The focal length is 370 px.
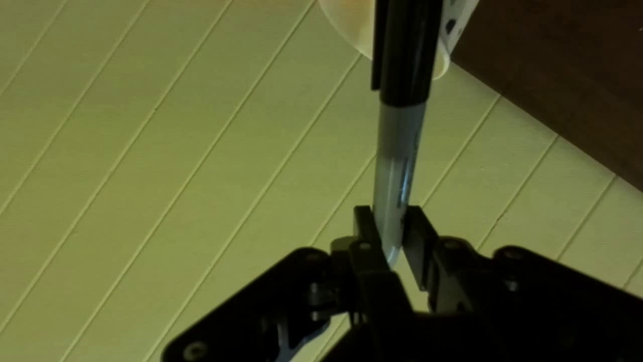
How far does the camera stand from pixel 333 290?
121 millimetres

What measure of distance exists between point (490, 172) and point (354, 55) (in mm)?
210

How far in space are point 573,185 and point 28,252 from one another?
0.649 m

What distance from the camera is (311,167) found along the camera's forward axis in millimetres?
436

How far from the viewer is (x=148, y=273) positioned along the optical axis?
17.31 inches

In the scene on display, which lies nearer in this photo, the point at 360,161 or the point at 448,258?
the point at 448,258

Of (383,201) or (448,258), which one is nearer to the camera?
(448,258)

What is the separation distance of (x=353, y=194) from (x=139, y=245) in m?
0.263

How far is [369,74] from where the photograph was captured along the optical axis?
0.434 meters

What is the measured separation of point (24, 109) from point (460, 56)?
512mm

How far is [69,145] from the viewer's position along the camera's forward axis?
44.2cm

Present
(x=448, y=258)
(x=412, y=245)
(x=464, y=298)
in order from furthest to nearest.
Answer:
(x=412, y=245)
(x=448, y=258)
(x=464, y=298)

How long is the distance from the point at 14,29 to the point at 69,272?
29.7cm

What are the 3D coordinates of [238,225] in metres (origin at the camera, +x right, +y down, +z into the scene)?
(-0.100, 0.050, 0.438)

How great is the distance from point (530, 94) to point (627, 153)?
0.373ft

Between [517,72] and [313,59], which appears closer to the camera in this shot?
[517,72]

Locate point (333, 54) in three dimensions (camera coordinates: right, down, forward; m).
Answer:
(0.012, -0.152, 0.435)

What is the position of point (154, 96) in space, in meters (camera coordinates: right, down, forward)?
(-0.201, -0.103, 0.440)

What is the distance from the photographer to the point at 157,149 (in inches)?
17.32

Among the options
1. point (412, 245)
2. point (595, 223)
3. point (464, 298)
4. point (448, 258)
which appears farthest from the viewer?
point (595, 223)

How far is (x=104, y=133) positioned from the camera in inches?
17.36

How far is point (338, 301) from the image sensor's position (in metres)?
0.123

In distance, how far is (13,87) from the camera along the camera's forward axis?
1.451ft
